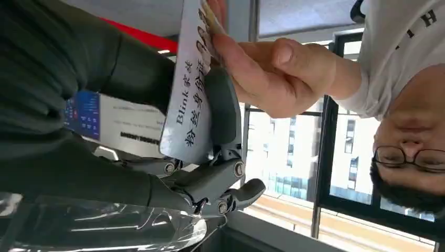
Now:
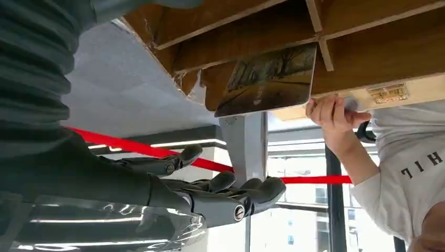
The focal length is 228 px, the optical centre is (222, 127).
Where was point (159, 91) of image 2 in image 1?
out of view
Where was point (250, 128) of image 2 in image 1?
[235, 14]
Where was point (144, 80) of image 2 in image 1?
out of view
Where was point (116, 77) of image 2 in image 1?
out of view
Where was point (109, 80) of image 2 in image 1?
out of view
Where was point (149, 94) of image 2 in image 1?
out of view
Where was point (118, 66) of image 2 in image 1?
out of view
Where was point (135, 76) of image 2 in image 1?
out of view
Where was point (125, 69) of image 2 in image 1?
out of view
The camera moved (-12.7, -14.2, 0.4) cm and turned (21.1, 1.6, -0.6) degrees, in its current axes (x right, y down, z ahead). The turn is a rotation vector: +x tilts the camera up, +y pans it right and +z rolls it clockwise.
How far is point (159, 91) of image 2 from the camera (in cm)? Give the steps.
In image 1: out of view, so can't triangulate
Estimated depth ≈ 247.5 cm
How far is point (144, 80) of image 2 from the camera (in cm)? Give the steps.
In image 1: out of view, so can't triangulate
Estimated depth ≈ 226.1 cm
